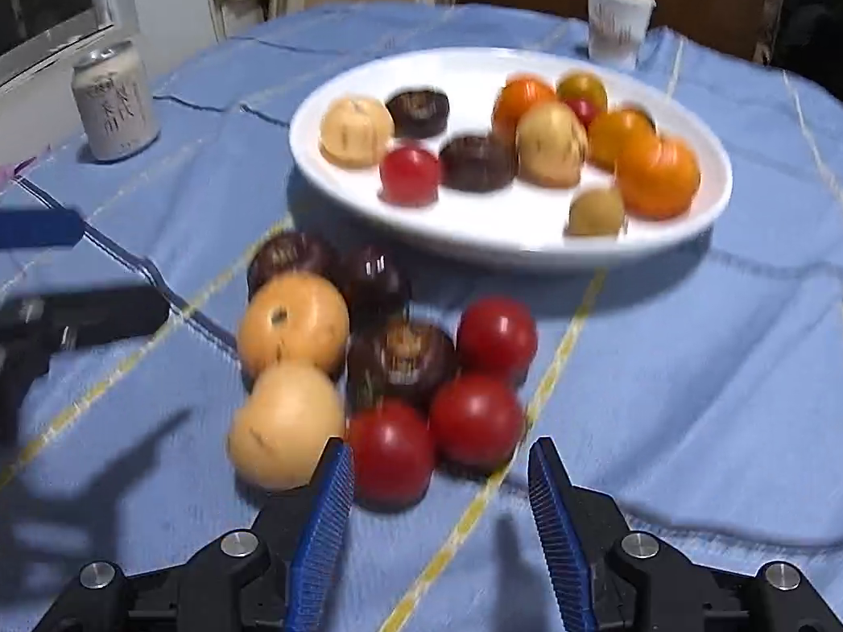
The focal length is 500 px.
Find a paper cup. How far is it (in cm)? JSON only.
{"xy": [621, 11], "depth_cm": 40.0}
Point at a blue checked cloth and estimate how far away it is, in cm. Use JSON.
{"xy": [812, 386], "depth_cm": 17.9}
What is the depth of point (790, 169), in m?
0.319
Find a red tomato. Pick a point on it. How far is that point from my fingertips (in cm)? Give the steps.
Where the fingertips would meet: at (447, 462), depth ≈ 12.9 cm
Red tomato: at (477, 415), depth ≈ 14.7 cm
Ahead = object depth - fingertip depth = 14.7 - 12.9 = 1.8 cm
Right of the fingertips ≈ 0.9 cm
Down from the fingertips ≈ -1.0 cm
Distance = √(ahead² + right² + down²) = √(1.8² + 0.9² + (-1.0)²) = 2.2 cm
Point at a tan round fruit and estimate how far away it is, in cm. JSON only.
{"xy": [280, 432], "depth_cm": 13.3}
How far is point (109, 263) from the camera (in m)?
0.237
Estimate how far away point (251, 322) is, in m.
0.170
